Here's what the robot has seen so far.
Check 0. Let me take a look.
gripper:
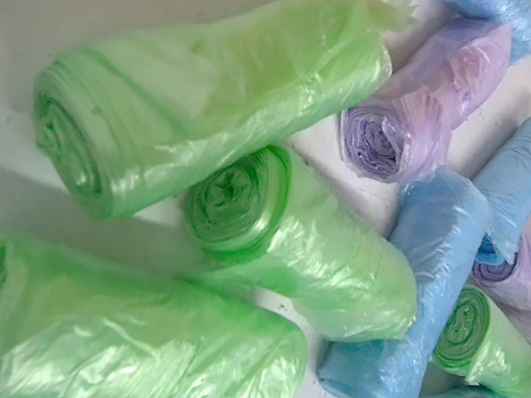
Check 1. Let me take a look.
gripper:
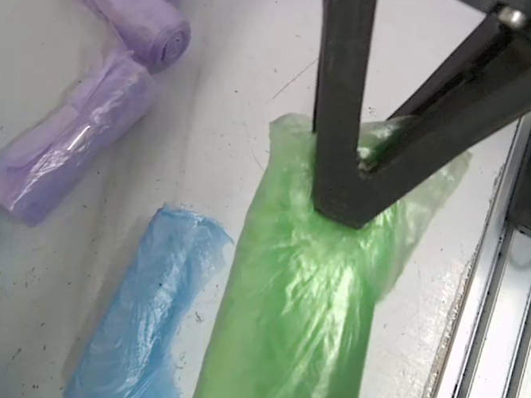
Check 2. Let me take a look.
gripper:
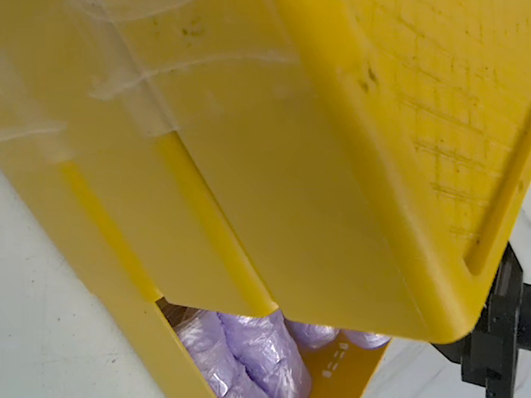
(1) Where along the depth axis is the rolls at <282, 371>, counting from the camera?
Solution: 13.7 inches
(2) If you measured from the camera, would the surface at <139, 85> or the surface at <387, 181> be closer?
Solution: the surface at <387, 181>
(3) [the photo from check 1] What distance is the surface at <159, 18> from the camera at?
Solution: 12.9 inches
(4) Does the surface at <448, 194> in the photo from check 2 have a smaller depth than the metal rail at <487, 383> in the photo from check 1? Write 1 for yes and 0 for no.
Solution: 1
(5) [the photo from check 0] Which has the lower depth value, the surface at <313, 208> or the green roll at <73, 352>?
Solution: the green roll at <73, 352>
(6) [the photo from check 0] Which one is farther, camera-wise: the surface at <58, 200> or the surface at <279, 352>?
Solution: the surface at <279, 352>
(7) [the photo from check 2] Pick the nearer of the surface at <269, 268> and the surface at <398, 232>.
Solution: the surface at <398, 232>
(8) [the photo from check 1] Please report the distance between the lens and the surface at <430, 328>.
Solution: 13.2 inches
